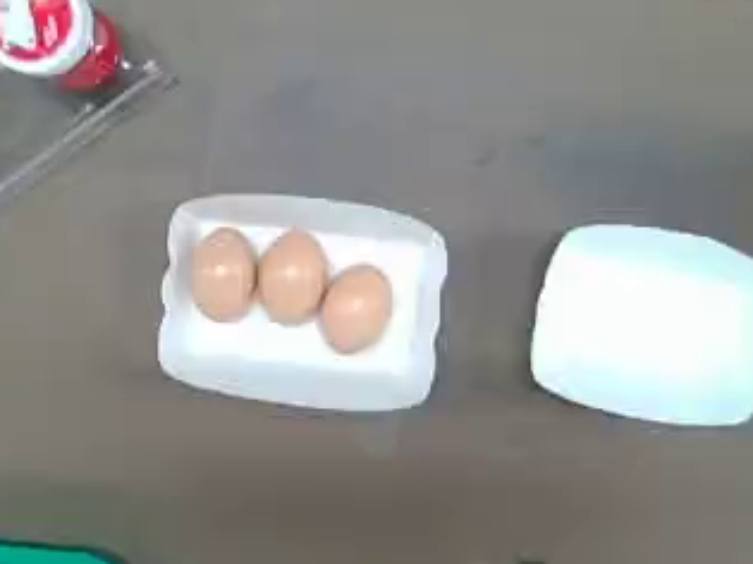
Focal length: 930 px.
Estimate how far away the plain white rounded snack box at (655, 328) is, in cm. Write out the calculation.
Real size ≈ 12.2 cm
Opposite edges: (637, 419), (675, 229)
Apparent size = √((675 − 637)² + (419 − 229)²) = 194 px
Distance from the camera = focal length × real size / apparent size = 930 × 12.2 / 194 = 58.5 cm
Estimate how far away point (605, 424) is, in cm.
60.6
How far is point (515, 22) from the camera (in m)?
0.583
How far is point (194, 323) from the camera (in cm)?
58.6
